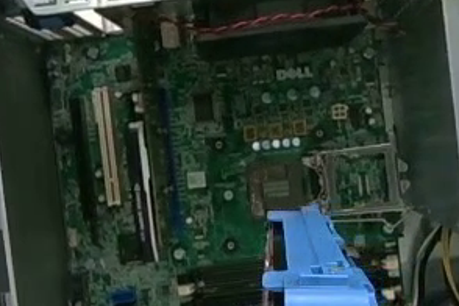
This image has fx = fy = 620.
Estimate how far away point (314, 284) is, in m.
0.14
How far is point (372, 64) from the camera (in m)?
0.46
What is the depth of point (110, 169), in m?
0.44
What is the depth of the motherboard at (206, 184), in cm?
45.2
